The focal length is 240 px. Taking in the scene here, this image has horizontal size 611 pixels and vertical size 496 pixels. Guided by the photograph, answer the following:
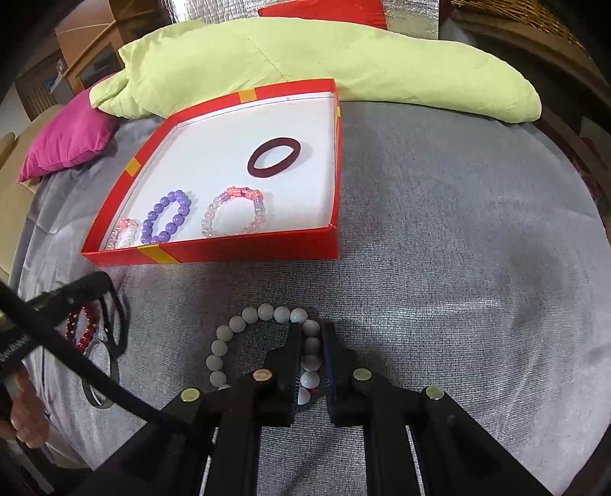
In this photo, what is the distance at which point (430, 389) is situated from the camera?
70 millimetres

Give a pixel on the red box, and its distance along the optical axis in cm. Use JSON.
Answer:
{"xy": [267, 254], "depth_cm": 14.2}

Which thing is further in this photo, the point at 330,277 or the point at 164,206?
the point at 164,206

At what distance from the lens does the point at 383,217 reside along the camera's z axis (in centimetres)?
15.4

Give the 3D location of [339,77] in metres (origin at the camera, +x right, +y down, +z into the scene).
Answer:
(0.040, -0.256, 0.235)

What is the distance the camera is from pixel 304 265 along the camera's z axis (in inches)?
5.67

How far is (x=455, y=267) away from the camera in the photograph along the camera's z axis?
0.130m

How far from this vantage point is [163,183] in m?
0.216

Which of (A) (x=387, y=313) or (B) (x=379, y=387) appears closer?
(B) (x=379, y=387)

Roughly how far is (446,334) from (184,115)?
0.430m

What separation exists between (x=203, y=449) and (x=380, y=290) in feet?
0.383

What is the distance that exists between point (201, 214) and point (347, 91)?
247 millimetres

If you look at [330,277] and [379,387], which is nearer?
[379,387]

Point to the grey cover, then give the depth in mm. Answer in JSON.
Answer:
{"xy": [458, 229], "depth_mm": 143}

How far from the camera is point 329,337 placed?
0.108 metres

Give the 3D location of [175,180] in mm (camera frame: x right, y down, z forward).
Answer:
(-146, -96, 212)

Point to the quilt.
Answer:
(324, 65)

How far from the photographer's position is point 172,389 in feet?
0.382

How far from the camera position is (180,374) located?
121 mm

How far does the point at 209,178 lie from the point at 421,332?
21.5 centimetres
